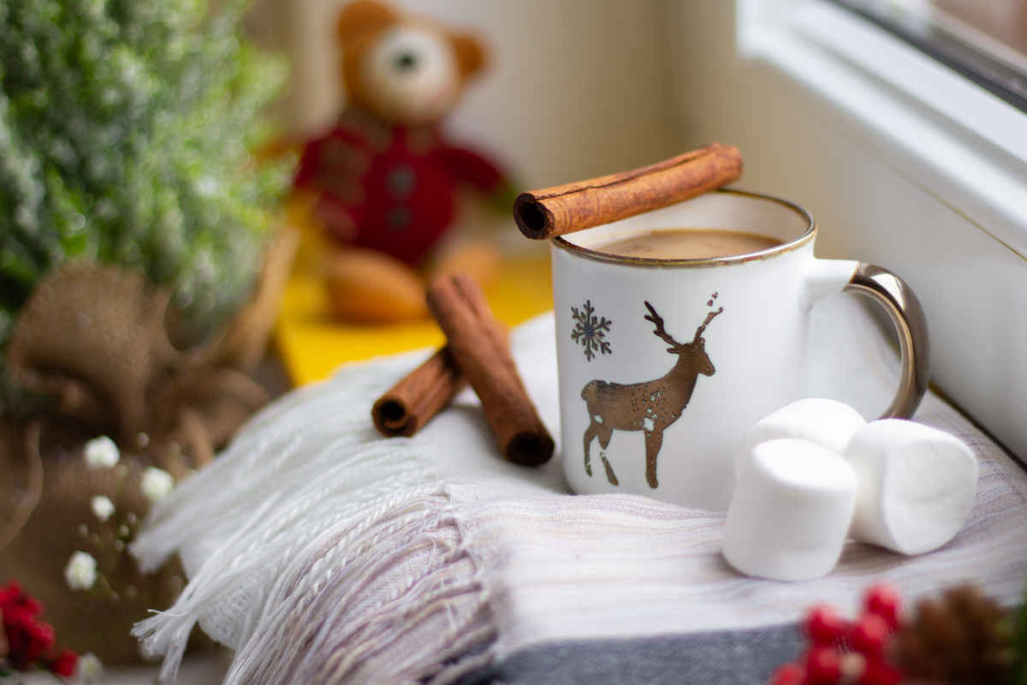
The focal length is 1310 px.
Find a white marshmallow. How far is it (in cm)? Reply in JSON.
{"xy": [790, 511], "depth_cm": 34.6}
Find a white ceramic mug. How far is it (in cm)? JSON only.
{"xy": [697, 344], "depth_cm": 38.8}
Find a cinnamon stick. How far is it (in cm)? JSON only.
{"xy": [625, 192], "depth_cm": 41.2}
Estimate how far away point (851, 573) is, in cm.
36.0
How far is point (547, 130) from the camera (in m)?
0.777
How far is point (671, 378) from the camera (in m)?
0.393
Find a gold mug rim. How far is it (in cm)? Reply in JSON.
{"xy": [703, 260], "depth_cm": 37.7}
